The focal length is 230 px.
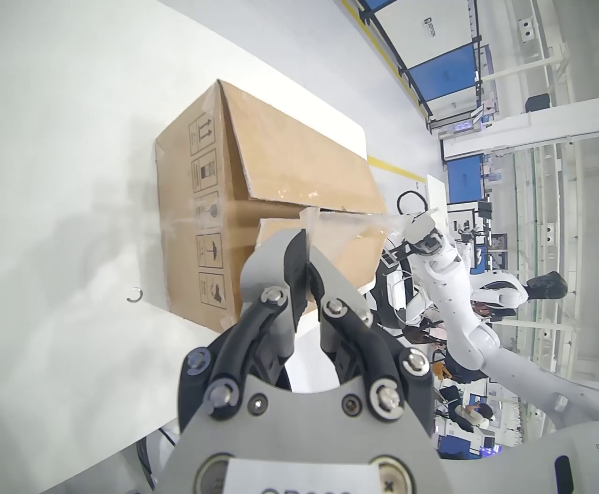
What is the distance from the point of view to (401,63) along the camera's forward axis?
10.690 feet

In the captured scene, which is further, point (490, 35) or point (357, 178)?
point (490, 35)

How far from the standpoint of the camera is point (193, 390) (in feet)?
0.21

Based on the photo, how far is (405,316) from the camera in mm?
2018

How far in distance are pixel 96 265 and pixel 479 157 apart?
279.95 inches

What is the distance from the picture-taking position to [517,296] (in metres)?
1.47

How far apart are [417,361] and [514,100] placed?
6.70 meters

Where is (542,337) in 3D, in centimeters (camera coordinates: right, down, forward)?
(560.7, 217.1, 483.6)

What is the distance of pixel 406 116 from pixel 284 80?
3.90 m

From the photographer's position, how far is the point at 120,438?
0.813 ft

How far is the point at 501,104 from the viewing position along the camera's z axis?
14.410 ft

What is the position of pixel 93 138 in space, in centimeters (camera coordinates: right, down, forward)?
(-24.4, -12.5, 24.0)

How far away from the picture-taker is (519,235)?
5086mm

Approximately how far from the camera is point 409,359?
71 mm

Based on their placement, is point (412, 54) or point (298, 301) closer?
point (298, 301)

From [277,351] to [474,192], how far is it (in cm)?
702.8

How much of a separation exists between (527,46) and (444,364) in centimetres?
601.6

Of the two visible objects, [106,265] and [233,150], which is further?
[106,265]

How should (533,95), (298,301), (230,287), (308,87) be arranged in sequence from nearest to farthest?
(298,301) < (230,287) < (308,87) < (533,95)

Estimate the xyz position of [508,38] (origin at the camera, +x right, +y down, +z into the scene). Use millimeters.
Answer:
(3642, -3764, 3459)

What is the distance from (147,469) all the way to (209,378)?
844 mm

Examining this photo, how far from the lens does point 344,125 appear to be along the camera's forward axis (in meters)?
0.68

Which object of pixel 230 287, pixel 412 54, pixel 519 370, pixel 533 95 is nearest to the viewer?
pixel 230 287
